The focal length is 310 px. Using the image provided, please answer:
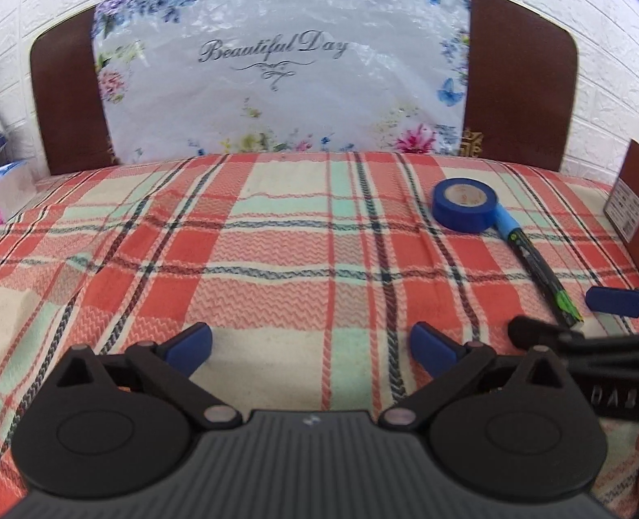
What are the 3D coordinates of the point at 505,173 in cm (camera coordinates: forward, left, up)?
(28.5, -20.9, 9.6)

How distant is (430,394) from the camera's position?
67 millimetres

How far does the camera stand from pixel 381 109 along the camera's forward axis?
304mm

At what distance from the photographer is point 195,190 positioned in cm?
23.3

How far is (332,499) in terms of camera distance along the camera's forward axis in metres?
0.039

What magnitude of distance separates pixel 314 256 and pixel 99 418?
140 mm

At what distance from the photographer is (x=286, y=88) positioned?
0.288 meters

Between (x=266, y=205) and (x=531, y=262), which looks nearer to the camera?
(x=531, y=262)

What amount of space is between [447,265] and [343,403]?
4.15 inches

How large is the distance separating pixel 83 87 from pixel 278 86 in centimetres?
26.0

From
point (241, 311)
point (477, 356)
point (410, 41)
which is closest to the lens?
point (477, 356)

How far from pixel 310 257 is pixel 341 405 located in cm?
8.9

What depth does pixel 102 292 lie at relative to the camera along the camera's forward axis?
0.147 meters

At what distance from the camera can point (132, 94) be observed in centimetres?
27.2

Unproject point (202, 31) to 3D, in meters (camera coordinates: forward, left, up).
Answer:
(0.238, 0.121, 0.242)

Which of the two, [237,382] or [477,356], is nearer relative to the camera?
[477,356]

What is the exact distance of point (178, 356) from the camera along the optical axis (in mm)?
96

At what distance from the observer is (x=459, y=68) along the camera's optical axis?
268 millimetres

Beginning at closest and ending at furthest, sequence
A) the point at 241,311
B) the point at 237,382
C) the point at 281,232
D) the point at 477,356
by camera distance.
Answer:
the point at 477,356 < the point at 237,382 < the point at 241,311 < the point at 281,232

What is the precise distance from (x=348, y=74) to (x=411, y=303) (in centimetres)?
25.4

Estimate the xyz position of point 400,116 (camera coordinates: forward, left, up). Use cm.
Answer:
(30.9, -9.2, 16.0)

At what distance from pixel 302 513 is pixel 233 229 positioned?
7.03 inches

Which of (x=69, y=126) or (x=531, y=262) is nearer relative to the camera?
(x=531, y=262)
